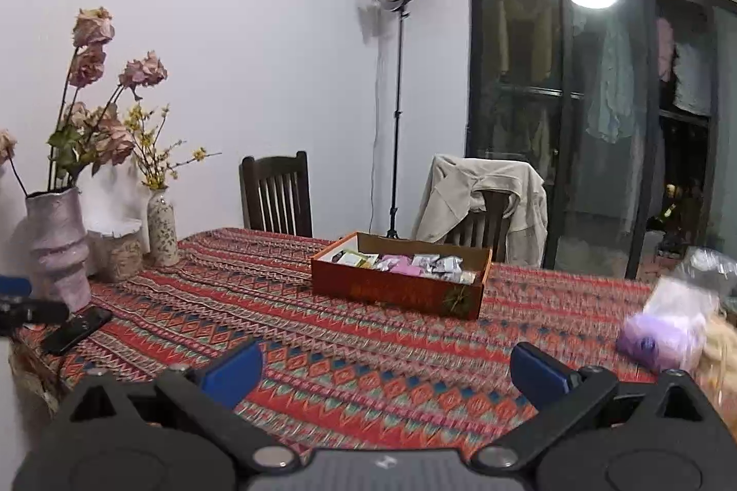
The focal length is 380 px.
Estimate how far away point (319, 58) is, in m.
1.553
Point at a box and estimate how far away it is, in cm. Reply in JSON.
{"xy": [427, 295], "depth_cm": 66.9}
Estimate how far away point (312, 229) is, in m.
1.649
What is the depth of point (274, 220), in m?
1.421
